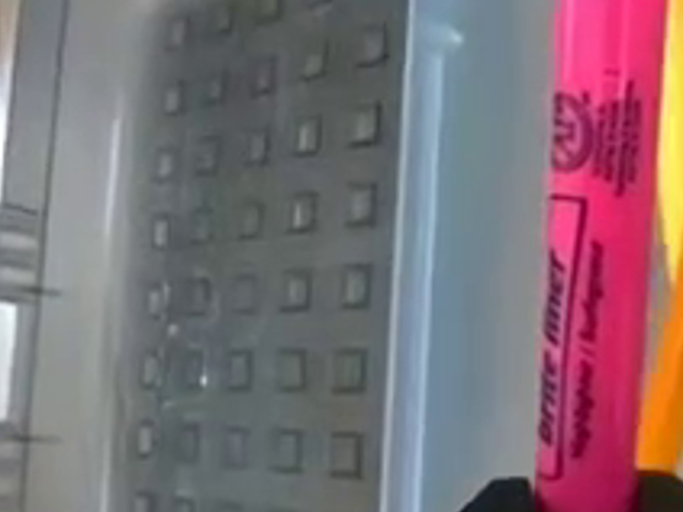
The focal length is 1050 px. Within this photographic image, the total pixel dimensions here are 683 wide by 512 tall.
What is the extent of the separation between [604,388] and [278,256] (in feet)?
0.487

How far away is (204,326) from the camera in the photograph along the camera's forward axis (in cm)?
24.7

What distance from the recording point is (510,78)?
0.174 meters

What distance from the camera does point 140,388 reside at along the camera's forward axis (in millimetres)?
260

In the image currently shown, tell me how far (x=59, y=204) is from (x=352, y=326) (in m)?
0.095

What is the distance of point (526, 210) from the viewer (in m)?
0.174

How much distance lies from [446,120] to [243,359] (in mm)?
94

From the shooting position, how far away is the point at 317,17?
0.782ft

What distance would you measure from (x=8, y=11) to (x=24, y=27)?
0.088 m

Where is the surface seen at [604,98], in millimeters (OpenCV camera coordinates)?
(22, -13, 87)

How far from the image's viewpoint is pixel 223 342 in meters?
0.242

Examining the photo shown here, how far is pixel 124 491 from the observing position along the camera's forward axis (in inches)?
10.20

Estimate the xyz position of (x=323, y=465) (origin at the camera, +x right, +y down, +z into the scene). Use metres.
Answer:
(-0.003, 0.043, 0.214)

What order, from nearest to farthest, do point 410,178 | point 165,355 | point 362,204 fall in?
point 410,178
point 362,204
point 165,355

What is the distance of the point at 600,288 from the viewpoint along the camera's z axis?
0.089 meters

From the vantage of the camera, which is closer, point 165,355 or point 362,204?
point 362,204

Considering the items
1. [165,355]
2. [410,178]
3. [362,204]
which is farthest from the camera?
[165,355]

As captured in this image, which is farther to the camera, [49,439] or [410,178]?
[49,439]

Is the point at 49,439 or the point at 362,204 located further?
the point at 49,439

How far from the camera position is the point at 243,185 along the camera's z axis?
0.807 ft

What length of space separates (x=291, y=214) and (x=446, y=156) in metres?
0.076

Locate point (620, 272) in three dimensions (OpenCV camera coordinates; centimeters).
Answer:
(2.4, 0.1, 8.9)

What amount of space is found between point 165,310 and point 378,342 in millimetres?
70
